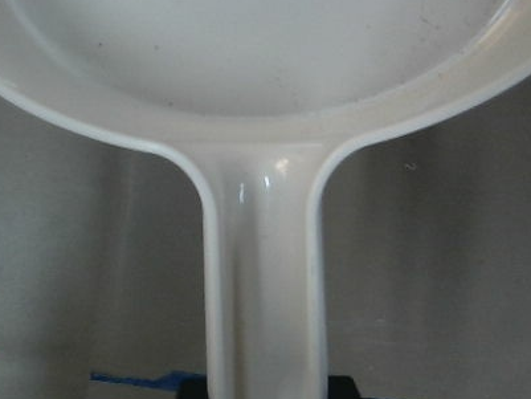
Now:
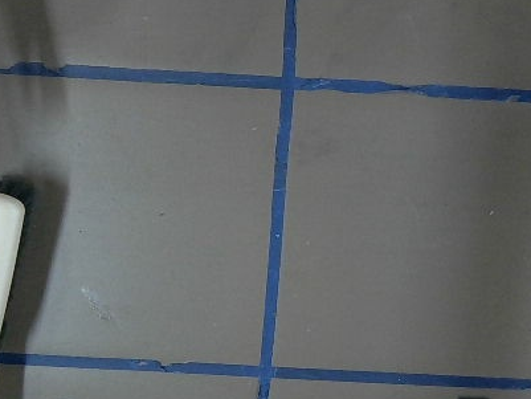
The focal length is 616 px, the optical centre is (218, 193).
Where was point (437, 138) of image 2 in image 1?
out of view
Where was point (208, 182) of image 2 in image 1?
out of view
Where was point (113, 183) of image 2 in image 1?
out of view
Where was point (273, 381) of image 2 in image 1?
out of view
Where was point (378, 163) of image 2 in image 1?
out of view
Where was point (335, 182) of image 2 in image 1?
out of view
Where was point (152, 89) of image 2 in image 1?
out of view
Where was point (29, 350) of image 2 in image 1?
out of view
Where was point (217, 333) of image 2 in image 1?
out of view
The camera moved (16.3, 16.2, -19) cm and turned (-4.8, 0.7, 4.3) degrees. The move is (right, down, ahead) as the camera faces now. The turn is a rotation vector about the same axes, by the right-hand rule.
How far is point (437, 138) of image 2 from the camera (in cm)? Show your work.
Same point in image 1: out of view, so can't triangulate
Depth ≈ 48.8 cm
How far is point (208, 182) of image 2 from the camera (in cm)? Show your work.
Same point in image 1: out of view, so can't triangulate
Depth ≈ 49.3 cm
